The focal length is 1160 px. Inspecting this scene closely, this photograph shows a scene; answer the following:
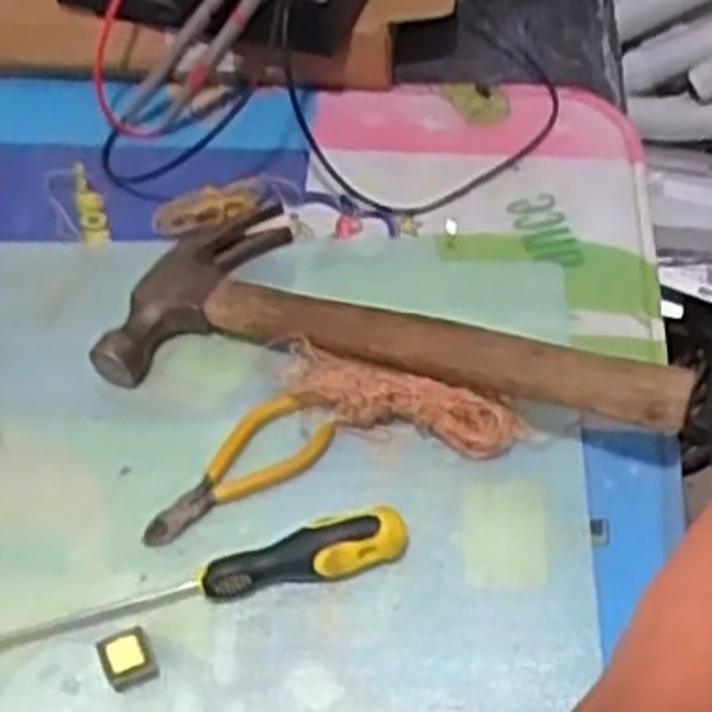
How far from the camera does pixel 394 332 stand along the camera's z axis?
0.57 m

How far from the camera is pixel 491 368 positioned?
1.796ft

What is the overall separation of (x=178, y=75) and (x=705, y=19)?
16.01 inches

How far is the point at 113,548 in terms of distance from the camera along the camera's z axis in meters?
0.56

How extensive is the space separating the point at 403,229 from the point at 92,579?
0.27 metres

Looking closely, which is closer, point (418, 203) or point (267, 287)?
point (267, 287)

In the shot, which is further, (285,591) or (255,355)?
(255,355)

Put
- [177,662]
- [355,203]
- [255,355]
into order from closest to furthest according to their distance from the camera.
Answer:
[177,662]
[255,355]
[355,203]

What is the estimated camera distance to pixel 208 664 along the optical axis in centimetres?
52.2

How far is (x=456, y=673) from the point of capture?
511 millimetres

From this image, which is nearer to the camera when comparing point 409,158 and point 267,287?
point 267,287

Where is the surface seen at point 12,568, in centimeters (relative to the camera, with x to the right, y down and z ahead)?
(-16.4, 10.2, 56.2)

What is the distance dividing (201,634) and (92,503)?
9.2cm

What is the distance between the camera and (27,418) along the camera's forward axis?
23.79 inches

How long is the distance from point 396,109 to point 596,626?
35.1cm

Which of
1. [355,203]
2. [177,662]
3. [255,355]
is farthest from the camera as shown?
[355,203]

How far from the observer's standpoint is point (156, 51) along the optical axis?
705 mm

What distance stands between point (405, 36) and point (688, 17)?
0.27 metres

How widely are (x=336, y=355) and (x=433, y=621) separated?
14.0 centimetres

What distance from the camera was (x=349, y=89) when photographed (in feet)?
2.38

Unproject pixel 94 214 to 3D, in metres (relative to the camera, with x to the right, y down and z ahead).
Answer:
(-0.146, -0.078, 0.671)

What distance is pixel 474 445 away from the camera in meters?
0.57

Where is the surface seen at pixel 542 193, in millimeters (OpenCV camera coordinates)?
(108, -93, 677)
